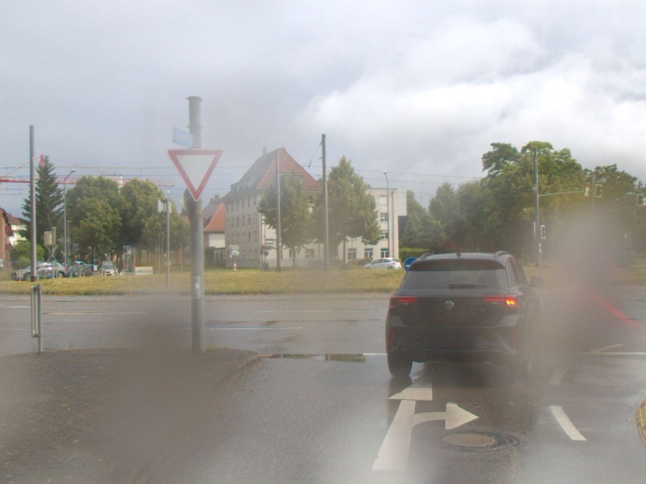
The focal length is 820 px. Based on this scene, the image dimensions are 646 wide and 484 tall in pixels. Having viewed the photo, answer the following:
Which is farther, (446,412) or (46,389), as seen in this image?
(46,389)

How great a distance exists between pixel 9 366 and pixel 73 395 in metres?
3.00

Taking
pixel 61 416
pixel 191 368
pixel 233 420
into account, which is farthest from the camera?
pixel 191 368

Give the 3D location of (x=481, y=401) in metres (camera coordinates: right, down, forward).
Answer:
(1.83, 1.76, 9.43)

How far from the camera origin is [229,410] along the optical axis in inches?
324

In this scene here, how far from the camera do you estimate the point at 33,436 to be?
635cm

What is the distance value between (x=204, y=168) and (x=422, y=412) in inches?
218

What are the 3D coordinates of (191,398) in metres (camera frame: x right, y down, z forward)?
(-1.30, 1.49, 8.10)

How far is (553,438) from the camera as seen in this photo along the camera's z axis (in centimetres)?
910

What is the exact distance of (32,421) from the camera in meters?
7.05

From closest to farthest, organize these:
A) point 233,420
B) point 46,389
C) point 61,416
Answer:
point 61,416
point 233,420
point 46,389

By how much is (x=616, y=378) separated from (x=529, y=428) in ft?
3.92

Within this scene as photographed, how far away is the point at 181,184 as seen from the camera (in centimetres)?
1237

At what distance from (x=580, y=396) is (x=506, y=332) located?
1.12 m

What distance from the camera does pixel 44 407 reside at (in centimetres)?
770

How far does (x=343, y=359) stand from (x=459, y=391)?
1400 millimetres

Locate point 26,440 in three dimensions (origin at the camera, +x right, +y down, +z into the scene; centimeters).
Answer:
(-231, 147, 632)

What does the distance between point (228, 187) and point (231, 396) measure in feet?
12.7

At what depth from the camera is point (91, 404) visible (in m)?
7.79

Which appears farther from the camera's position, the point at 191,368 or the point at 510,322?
the point at 191,368

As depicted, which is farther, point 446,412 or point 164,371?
point 164,371

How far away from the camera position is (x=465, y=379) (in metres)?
9.50

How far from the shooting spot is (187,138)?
12.3m
